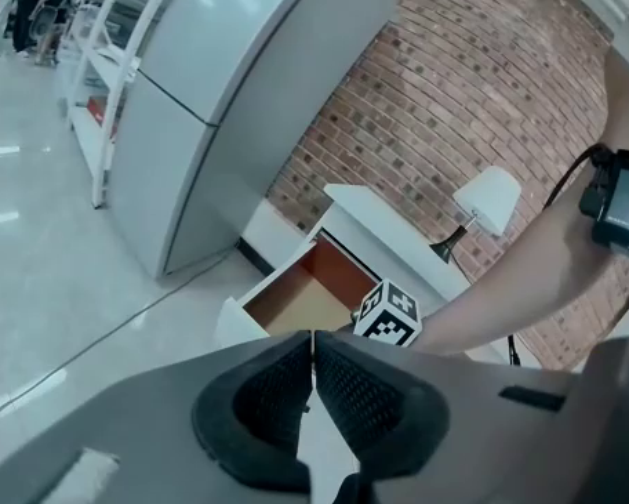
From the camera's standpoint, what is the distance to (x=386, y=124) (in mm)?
808

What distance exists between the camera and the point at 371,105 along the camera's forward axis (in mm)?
798

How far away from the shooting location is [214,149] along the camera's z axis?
525 mm

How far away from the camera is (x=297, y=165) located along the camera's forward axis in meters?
1.006

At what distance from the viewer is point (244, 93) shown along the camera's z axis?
446 mm

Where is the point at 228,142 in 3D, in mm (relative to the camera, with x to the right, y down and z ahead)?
(-263, -329, 550)

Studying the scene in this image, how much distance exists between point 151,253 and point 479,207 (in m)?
1.161

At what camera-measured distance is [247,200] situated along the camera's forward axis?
94.4 centimetres

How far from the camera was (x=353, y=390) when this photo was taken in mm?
78

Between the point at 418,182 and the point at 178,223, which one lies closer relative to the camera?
the point at 178,223

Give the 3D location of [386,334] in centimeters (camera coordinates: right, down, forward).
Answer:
(9.1, 10.6, 25.2)

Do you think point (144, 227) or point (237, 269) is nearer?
point (144, 227)

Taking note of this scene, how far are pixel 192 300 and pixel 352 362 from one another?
939mm

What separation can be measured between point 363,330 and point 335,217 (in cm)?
26.7

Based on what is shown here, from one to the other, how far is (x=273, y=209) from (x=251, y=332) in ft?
3.000

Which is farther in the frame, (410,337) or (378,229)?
(378,229)

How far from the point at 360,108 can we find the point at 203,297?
1.132 meters

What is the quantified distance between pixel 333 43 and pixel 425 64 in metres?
0.477

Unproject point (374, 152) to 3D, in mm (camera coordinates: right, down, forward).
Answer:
(279, -451, 867)

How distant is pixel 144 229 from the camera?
0.645m

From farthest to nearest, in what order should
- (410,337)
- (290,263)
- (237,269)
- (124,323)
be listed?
(237,269) → (124,323) → (290,263) → (410,337)

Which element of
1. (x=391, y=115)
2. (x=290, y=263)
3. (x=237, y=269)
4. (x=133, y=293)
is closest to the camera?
(x=290, y=263)

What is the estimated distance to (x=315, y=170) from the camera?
3.230 ft
